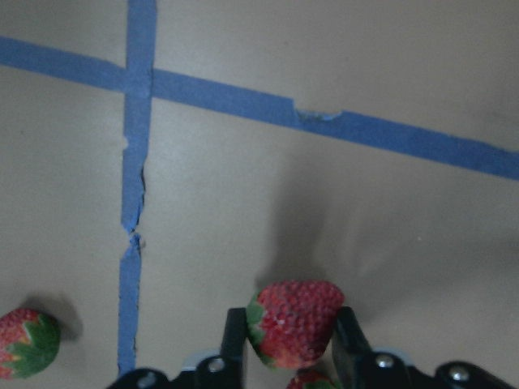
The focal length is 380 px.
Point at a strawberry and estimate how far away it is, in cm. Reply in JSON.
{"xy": [293, 314], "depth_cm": 13.4}
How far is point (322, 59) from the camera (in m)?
0.118
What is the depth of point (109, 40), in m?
0.125
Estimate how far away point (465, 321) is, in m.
0.151
